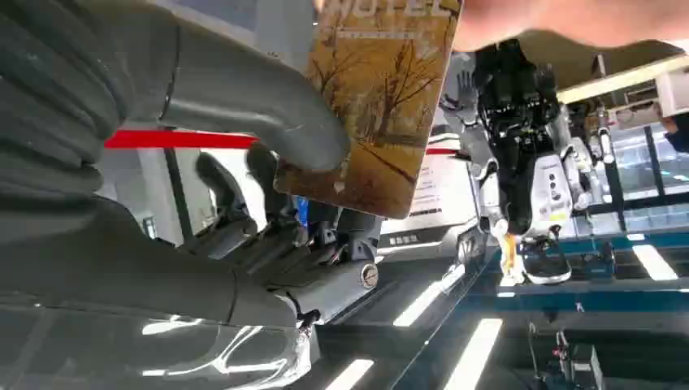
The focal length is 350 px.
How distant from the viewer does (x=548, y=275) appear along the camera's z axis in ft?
5.805

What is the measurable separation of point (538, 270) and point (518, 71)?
3.385 feet

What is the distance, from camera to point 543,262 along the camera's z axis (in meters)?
1.818

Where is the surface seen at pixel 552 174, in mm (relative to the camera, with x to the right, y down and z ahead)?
(1009, -113, 1704)

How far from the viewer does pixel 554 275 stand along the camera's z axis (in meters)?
1.753

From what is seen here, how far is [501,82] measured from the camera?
5.804ft

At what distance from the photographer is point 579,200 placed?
1.858 metres

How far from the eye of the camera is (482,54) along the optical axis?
5.887 ft

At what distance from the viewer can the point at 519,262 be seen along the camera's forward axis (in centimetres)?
184.3

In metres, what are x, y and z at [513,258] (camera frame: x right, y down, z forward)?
(0.880, 0.322, 1.836)

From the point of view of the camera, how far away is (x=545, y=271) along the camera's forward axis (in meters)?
1.783

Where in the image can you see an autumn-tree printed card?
(382,97)
